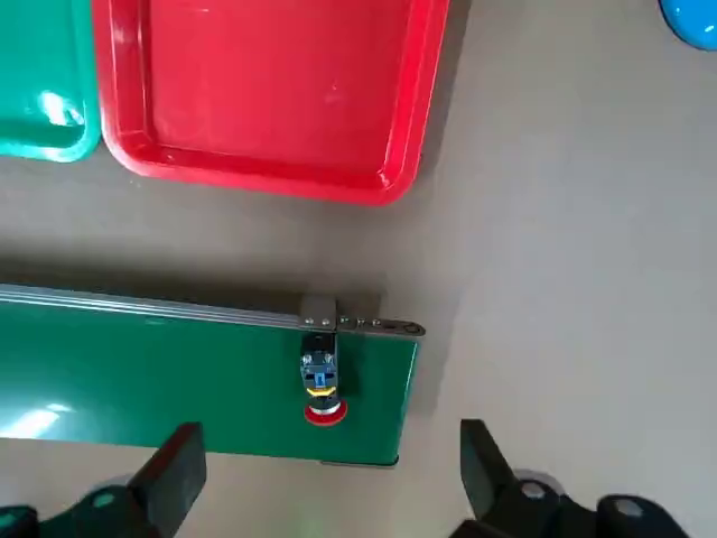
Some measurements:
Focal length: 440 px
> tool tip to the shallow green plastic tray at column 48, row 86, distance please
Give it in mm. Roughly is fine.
390 mm
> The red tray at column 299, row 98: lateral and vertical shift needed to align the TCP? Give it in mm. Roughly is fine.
Left 44 mm and up 177 mm
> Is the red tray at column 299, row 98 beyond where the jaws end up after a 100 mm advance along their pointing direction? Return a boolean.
True
